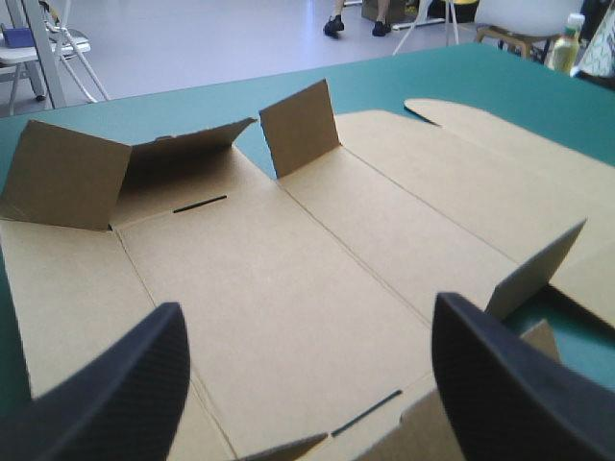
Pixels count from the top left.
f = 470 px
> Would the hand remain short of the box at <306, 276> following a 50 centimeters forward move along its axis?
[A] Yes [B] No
[B] No
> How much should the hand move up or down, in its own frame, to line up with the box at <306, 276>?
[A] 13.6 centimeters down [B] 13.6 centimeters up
[A] 13.6 centimeters down
